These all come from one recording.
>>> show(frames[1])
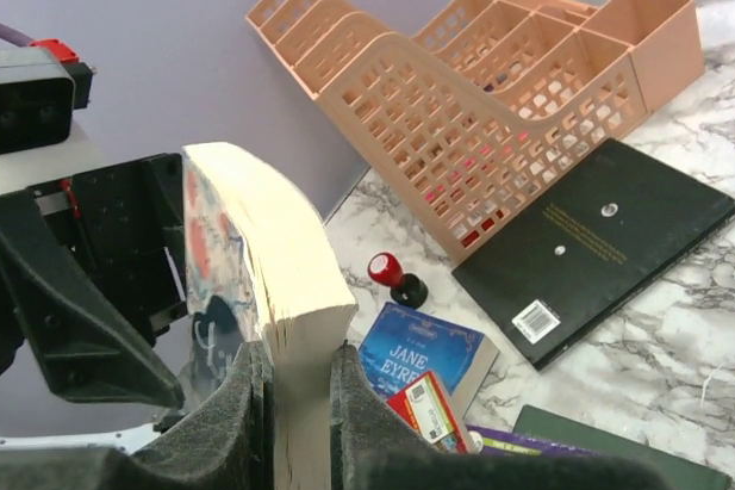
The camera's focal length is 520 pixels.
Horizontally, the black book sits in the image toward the right.
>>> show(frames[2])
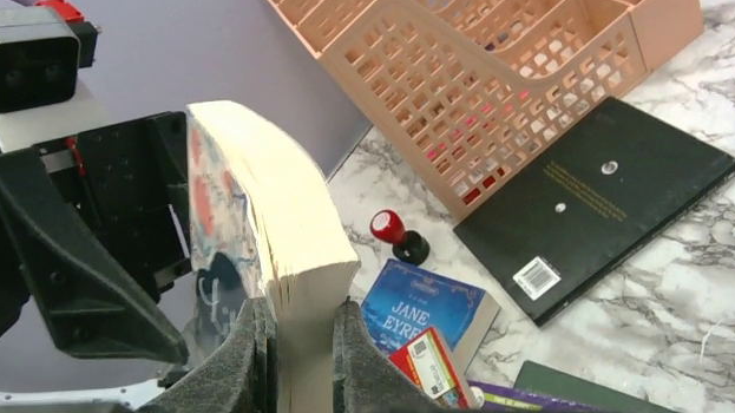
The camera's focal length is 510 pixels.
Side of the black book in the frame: right.
